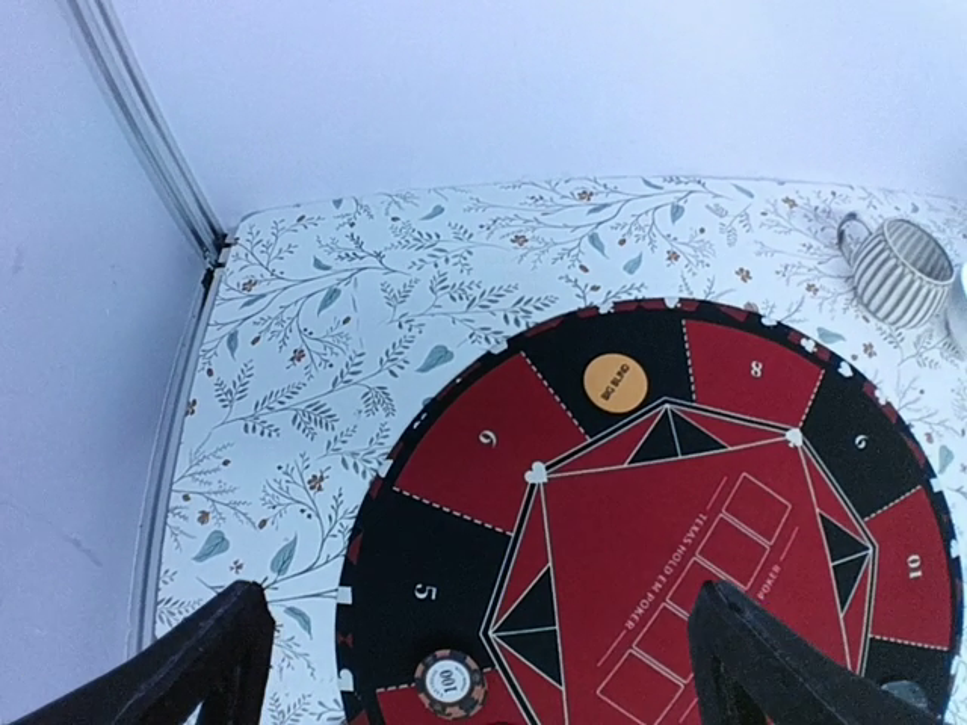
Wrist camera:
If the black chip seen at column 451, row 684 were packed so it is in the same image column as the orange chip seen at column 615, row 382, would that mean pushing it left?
No

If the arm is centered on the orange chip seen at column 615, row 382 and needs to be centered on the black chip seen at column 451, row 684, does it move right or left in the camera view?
Left

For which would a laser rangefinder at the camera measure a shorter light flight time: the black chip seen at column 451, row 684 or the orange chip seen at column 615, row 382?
The black chip

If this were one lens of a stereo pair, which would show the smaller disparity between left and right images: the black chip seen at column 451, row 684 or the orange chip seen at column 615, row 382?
The orange chip

